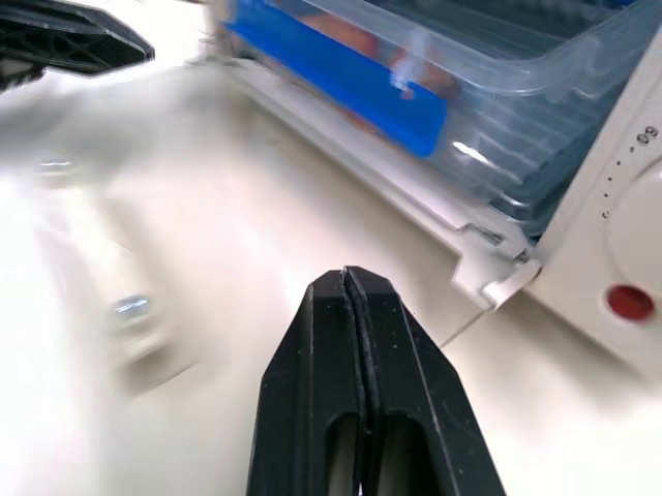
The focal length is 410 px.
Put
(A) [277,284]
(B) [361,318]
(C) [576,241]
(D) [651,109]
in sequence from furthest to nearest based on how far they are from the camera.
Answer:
(A) [277,284] > (C) [576,241] > (D) [651,109] > (B) [361,318]

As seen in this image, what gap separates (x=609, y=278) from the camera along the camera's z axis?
13.4cm

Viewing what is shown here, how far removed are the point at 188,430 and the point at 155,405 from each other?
1.7cm

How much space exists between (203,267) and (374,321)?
0.142 meters

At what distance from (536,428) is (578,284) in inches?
2.10

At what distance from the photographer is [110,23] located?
18.7 cm

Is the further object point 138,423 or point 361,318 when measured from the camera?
point 138,423

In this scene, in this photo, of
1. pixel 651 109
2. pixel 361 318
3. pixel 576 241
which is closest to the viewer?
pixel 361 318

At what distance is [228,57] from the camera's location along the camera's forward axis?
0.956 feet

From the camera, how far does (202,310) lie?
177mm

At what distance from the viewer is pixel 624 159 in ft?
0.389

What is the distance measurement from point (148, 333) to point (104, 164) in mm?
138

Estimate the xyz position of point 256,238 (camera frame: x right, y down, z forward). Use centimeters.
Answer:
(-3.6, -0.4, 21.3)

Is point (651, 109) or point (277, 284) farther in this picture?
point (277, 284)

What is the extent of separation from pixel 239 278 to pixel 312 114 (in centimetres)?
10.4

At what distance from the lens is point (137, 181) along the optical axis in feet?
0.796

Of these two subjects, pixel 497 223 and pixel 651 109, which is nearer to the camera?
pixel 651 109

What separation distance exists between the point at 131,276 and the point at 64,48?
0.349 ft

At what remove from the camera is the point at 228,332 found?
170 mm

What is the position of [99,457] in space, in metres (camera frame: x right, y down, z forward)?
(-0.078, 0.074, 0.140)

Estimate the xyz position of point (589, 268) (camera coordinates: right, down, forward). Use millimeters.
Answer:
(91, 8, 139)

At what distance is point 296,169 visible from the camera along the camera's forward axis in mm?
254

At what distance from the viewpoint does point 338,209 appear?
0.228 metres
